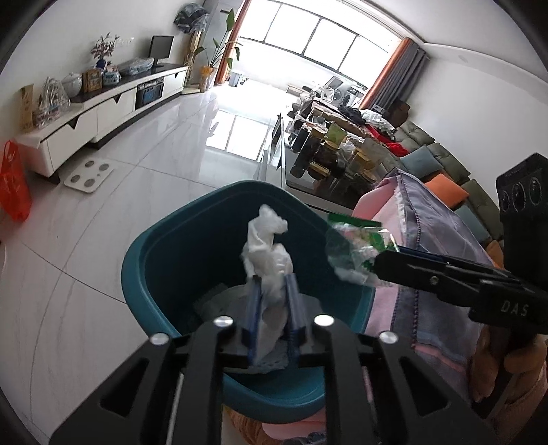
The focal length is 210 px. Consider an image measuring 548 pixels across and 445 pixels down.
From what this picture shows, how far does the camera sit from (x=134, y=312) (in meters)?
0.102

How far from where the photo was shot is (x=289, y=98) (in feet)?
11.543

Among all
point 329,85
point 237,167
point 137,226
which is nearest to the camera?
point 137,226

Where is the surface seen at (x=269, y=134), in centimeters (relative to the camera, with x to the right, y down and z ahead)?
(-6.4, -95.6, 202.1)

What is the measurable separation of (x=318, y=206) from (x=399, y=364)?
787 mm

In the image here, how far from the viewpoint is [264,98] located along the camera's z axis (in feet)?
9.703

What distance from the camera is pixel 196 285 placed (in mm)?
259

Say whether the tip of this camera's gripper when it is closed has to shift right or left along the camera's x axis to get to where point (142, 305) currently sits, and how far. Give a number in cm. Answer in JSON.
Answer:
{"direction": "left", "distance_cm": 8.3}

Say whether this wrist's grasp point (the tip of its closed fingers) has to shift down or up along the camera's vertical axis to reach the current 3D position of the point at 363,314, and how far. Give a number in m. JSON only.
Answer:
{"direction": "down", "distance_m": 0.048}

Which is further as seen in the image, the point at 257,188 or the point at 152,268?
the point at 257,188

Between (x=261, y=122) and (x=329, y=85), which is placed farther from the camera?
(x=329, y=85)

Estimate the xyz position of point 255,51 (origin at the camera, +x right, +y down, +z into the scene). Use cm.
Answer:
(-40.2, -360.3, 318.6)

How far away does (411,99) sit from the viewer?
8.116 feet

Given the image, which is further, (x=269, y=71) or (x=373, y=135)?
(x=269, y=71)

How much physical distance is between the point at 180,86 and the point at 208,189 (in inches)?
69.63

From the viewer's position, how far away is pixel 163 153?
1.231 m

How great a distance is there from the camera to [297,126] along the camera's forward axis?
1.281 meters

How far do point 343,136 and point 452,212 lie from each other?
811 mm

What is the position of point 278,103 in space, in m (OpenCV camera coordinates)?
(0.054, -2.008, 3.000)

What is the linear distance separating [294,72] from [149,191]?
13.470 ft

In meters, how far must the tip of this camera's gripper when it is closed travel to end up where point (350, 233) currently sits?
0.066

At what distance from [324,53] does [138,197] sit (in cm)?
456.8

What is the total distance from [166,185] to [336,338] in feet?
3.950

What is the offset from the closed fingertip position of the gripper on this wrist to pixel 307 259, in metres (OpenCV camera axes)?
(0.040, 0.005, 0.126)

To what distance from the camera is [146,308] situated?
105 millimetres

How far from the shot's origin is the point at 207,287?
27.4 centimetres

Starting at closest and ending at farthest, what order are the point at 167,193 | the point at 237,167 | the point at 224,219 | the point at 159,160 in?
the point at 224,219, the point at 167,193, the point at 159,160, the point at 237,167
